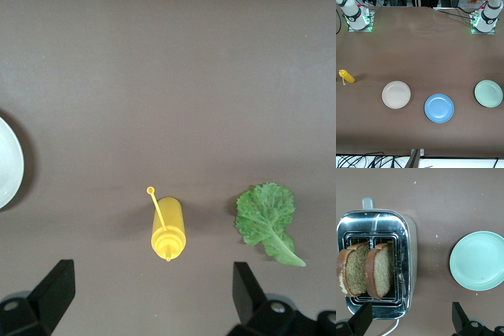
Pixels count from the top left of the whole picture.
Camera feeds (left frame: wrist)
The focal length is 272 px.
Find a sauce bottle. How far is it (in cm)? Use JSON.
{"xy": [167, 236], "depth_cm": 36.2}
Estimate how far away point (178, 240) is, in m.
0.36
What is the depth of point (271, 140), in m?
0.49
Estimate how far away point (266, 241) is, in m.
0.50
